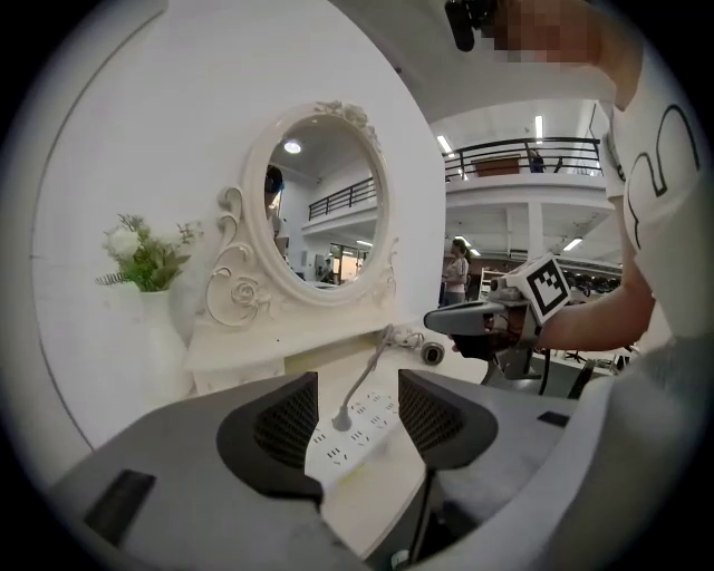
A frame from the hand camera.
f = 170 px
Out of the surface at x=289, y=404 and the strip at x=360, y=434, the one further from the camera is the strip at x=360, y=434.
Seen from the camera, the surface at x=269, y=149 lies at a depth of 0.31 m.
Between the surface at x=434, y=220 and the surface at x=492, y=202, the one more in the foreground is the surface at x=434, y=220.
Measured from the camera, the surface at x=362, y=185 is 0.59 m away.
